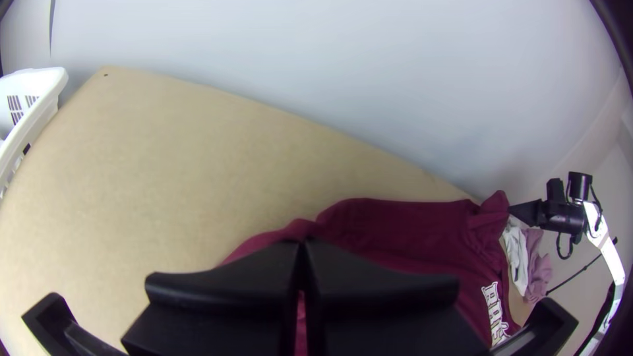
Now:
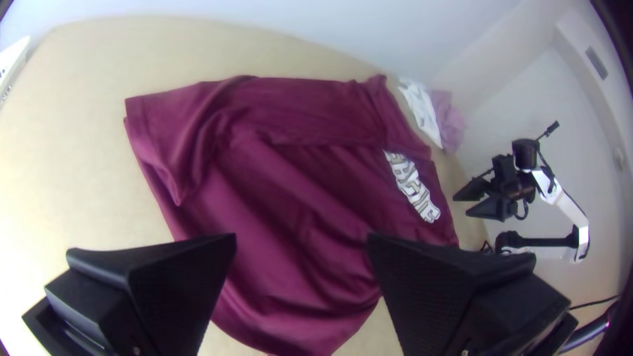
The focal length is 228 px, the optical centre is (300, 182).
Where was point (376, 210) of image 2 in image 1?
out of view
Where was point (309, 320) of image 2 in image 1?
out of view
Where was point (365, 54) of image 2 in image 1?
[474, 180]
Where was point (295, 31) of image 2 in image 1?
[420, 152]
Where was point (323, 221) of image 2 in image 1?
out of view
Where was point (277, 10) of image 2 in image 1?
[410, 125]
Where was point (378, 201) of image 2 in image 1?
out of view
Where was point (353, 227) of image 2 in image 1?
out of view
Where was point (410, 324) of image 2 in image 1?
on the gripper
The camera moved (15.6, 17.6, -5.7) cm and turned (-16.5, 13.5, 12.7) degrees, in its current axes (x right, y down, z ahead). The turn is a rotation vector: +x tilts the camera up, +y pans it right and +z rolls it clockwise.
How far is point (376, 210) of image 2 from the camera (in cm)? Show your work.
In image 1: out of view, so can't triangulate
Depth ≈ 32.2 cm
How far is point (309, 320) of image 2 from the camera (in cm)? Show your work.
In image 1: out of view, so can't triangulate
Depth ≈ 18.5 cm
